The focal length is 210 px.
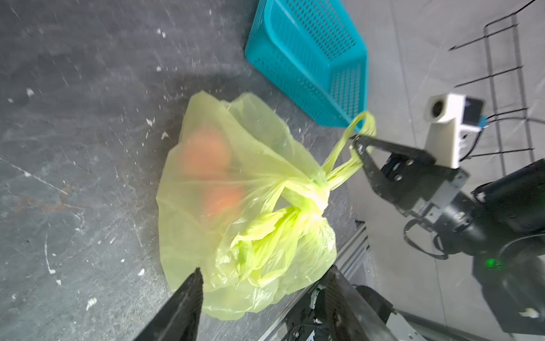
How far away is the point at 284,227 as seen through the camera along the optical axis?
0.21 meters

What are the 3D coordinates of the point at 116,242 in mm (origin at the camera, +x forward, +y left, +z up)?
(250, 186, -80)

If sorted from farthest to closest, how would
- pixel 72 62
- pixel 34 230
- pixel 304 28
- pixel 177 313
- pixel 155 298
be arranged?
pixel 304 28
pixel 155 298
pixel 72 62
pixel 34 230
pixel 177 313

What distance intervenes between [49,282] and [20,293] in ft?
0.06

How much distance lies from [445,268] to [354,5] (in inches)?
28.39

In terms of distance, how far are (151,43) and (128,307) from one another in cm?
32.5

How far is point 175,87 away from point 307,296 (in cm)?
46.3

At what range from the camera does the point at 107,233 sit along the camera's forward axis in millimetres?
244

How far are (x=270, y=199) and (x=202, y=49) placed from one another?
28.9 cm

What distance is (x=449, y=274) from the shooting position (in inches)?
23.60

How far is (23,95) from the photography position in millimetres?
204

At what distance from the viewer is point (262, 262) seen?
0.19 m

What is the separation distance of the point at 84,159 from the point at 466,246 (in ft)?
1.49

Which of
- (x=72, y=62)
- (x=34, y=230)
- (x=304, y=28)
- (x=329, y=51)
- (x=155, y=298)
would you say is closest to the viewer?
(x=34, y=230)

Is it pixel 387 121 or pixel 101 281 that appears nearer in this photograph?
pixel 101 281

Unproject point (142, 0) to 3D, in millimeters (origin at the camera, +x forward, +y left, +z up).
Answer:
(290, 185, 225)

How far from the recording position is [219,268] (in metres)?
0.19

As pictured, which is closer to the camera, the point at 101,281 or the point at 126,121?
the point at 101,281

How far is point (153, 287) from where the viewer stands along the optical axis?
0.27m

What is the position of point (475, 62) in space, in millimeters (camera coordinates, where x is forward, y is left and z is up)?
(473, -439, 218)

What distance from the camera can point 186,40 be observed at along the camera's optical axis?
332 mm

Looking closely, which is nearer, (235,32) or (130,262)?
(130,262)

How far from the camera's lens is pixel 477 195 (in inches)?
10.65
